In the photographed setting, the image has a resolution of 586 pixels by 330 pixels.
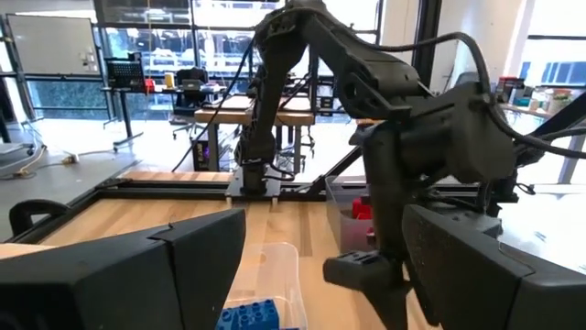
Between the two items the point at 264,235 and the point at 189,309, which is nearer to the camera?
the point at 189,309

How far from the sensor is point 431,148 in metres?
0.235

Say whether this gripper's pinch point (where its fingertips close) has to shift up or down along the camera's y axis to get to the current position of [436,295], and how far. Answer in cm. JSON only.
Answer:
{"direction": "down", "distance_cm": 1.8}

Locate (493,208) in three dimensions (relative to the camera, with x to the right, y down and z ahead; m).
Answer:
(0.494, 0.102, 0.734)

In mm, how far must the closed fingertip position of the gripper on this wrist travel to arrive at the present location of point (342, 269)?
162

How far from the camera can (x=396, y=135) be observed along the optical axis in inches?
10.36

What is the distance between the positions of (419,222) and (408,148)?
6.86 inches

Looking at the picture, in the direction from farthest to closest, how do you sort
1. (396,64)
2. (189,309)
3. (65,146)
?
1. (65,146)
2. (396,64)
3. (189,309)

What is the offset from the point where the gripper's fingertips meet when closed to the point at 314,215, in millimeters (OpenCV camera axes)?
(31, 86, 544)

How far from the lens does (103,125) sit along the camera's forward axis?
14.334 ft

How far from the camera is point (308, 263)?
0.496 metres

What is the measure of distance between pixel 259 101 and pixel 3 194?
322.3 centimetres

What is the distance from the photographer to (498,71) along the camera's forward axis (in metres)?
3.848

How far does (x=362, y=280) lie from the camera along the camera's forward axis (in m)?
0.237

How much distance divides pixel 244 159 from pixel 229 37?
3915mm

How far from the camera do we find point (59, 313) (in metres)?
0.037

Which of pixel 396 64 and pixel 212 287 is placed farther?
pixel 396 64

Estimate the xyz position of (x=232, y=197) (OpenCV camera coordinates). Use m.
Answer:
(-0.150, 0.070, 0.699)

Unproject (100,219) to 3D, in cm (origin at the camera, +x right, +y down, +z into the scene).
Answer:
(-40.9, 10.8, 61.3)

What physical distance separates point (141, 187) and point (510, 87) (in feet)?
13.443

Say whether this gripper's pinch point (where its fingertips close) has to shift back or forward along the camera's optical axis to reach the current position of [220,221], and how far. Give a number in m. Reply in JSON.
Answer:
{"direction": "back", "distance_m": 0.024}

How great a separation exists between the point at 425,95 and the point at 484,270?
27.2 centimetres

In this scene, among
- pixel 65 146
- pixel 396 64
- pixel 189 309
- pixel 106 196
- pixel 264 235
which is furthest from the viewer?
pixel 65 146

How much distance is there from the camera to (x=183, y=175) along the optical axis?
2.722 ft

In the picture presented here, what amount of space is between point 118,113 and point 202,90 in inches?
66.98

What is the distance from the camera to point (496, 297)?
62 millimetres

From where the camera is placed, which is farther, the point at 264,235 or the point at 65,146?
the point at 65,146
